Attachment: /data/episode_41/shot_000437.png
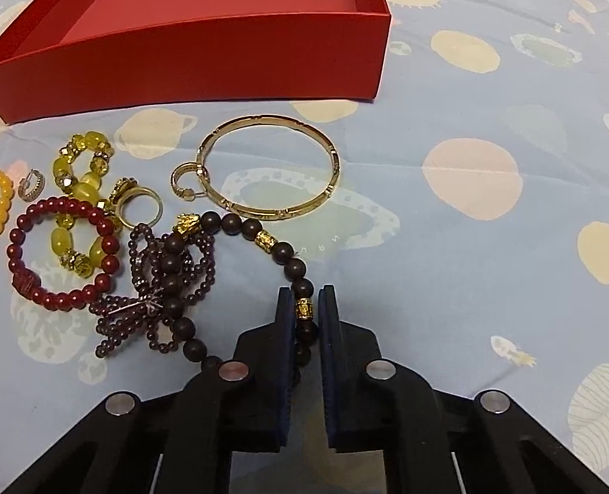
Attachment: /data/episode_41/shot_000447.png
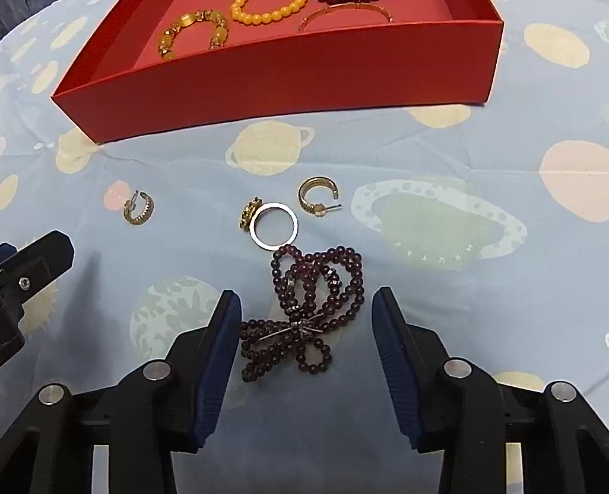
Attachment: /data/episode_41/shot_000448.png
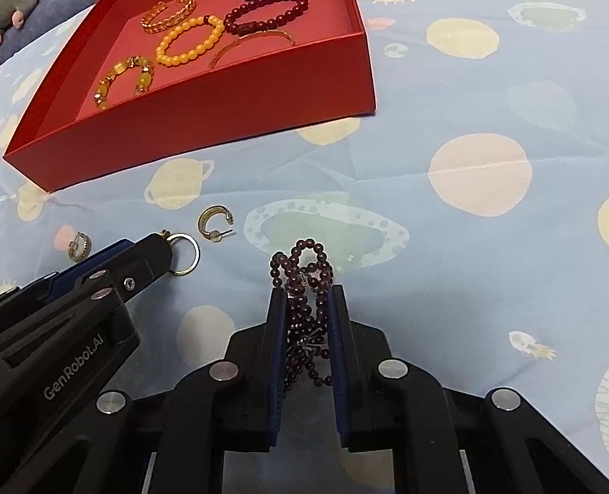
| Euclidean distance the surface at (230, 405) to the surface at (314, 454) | 6.9 centimetres |
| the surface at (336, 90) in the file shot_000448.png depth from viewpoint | 16.1 centimetres |
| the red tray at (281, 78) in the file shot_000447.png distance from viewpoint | 15.5 centimetres |
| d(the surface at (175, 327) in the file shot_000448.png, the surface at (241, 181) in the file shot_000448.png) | 7.8 centimetres |
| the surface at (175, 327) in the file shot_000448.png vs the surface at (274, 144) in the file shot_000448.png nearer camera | the surface at (175, 327) in the file shot_000448.png |
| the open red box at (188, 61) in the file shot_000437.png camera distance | 14.7 centimetres |
